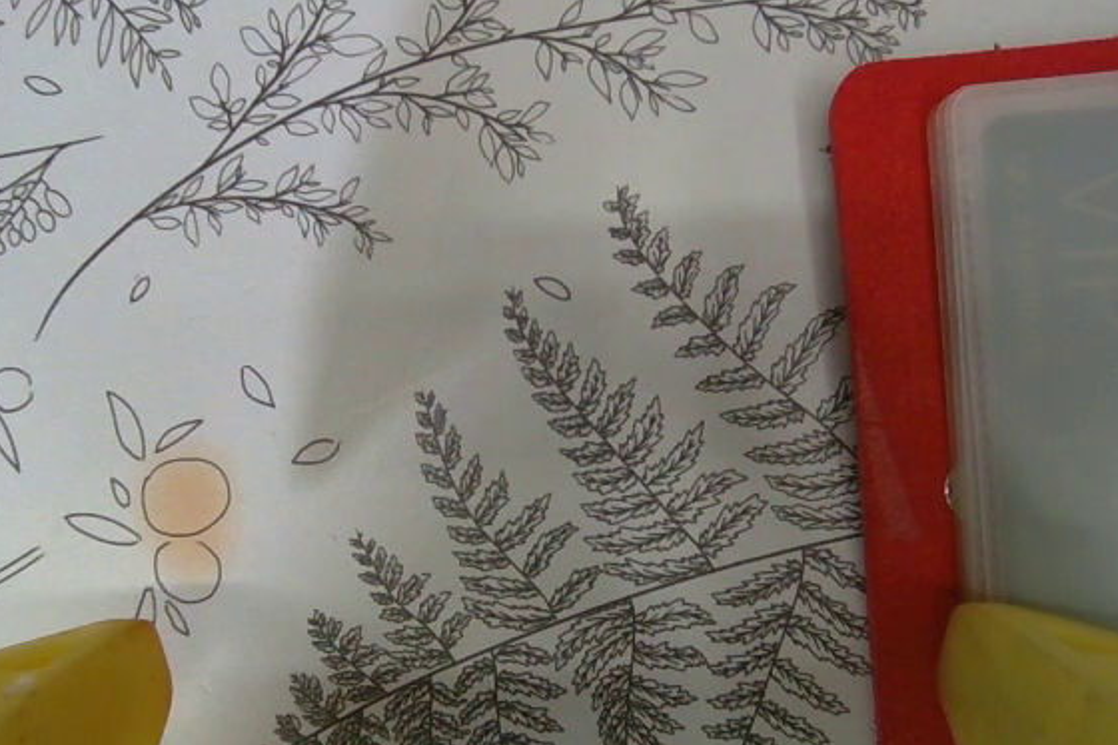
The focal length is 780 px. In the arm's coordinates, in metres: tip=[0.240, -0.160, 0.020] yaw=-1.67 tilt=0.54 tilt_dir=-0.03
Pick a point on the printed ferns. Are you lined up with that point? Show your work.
Printed ferns: at (631, 466)
Where the gripper would land: (555, 633)
Offset right in the image ≈ 0.011 m
Offset up in the image ≈ 0.022 m
Image right, in the arm's axes = (cos(yaw), sin(yaw)) = (cos(-1.67), sin(-1.67)) = (-0.099, -0.995)
Image up, in the arm's axes = (-sin(yaw), cos(yaw)) = (0.995, -0.099)
Move = offset right * image right + offset up * image up = 0.011 * (-0.099, -0.995) + 0.022 * (0.995, -0.099) = (0.021, -0.013) m
New position = tip + move = (0.240, -0.160) + (0.021, -0.013) = (0.261, -0.173) m
Distance to move = sqrt(0.021^2 + (-0.013)^2) = 0.025 m
Lined up (within 0.02 m)? 0.025 >= 0.02, so no
